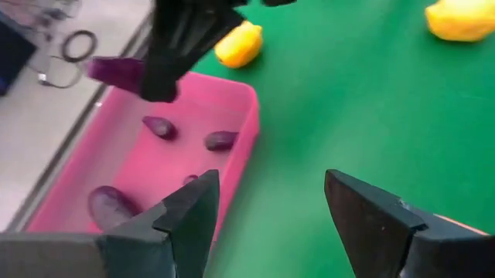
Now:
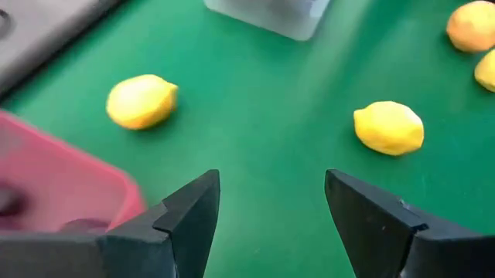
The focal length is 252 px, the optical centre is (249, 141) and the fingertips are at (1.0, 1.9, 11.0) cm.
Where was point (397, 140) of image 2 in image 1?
[475, 22]
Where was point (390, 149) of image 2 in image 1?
[467, 34]
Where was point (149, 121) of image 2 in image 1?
[247, 58]
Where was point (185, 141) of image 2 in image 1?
[276, 70]
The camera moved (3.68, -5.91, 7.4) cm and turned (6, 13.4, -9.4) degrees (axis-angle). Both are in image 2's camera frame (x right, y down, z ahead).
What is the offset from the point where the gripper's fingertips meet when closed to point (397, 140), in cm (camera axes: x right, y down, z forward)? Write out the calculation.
In image 1: (475, 22)
Lens distortion: small
With the camera's turn undone = (475, 22) rotated by (-6, -13.4, 9.4) degrees = (392, 95)
Disparity in y = 95 - 140 = -45 px
Pixels from centre = 95 - 141 = -46 px
Depth = (focal length * move down - pixels from centre * move ahead) / disparity = (252 * (-5.91) - (-46) * 7.4) / (-45) = (-1489.32 - (-340.4)) / (-45) = -1148.92 / (-45) = 25.5 cm
Right of the camera ~ 15.2 cm
Down from the camera ~ -0.1 cm
From the fingertips = (right, down, depth) - fingertips = (15.2, -0.1, 25.5) - (1.0, 1.9, 11.0) = (14.2, -2.0, 14.5) cm
Would the fingertips close on that exact spot? no
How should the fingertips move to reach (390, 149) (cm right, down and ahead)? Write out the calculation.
In image 1: (467, 34)
Lens distortion: small
With the camera's turn undone = (467, 34) rotated by (-6, -13.4, 9.4) degrees = (385, 103)
Disparity in y = 103 - 149 = -46 px
Pixels from centre = 103 - 141 = -38 px
Depth = (focal length * move down - pixels from centre * move ahead) / disparity = (252 * (-5.91) - (-38) * 7.4) / (-46) = (-1489.32 - (-281.2)) / (-46) = -1208.12 / (-46) = 26.3 cm
Right of the camera = (x - centre x) * depth / focal length = (390 - 249) * 26.3 / 252 = 14.7 cm
Down from the camera = (y - centre y) * depth / focal length = (149 - 141) * 26.3 / 252 = 0.8 cm
From the fingertips = (right, down, depth) - fingertips = (14.7, 0.8, 26.3) - (1.0, 1.9, 11.0) = (13.7, -1.1, 15.3) cm
Would the fingertips close on that exact spot? no
